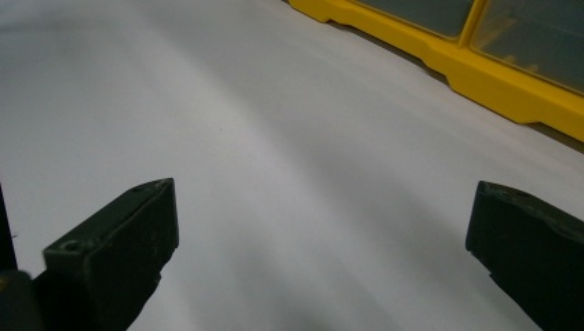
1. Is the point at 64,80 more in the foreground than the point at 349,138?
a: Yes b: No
b
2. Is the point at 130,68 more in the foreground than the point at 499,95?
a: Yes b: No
b
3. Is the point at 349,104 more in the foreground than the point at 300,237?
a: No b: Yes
a
